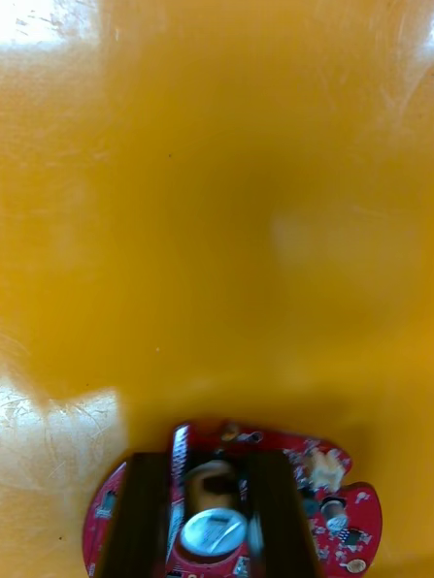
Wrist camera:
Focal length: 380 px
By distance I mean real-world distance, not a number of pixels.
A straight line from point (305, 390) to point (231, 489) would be 1.3 in long.
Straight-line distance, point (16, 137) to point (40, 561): 4.8 in.
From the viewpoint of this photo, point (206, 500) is 3.6 in away.
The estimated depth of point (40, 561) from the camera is 4.5 in.
